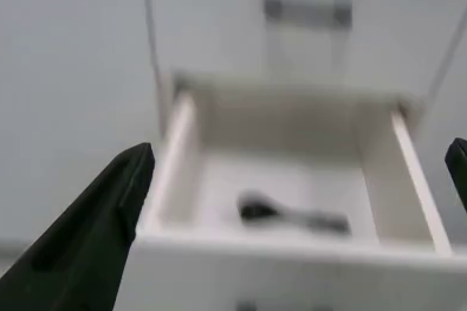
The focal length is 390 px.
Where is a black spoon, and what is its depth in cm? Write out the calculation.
Position in the image: (289, 215)
Edge pixels: (238, 206), (346, 218)
Span in the image = sqrt((346 - 238)^2 + (218 - 206)^2) = 109 px
Physical span: about 16.9 cm
Depth = focal length * physical span / span in the image = 390 * 16.9 / 109 = 60.5 cm
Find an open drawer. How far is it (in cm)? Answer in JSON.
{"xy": [294, 279], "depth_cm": 35.3}
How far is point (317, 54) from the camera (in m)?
0.499
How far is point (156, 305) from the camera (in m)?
0.385
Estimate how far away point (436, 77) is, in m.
0.521
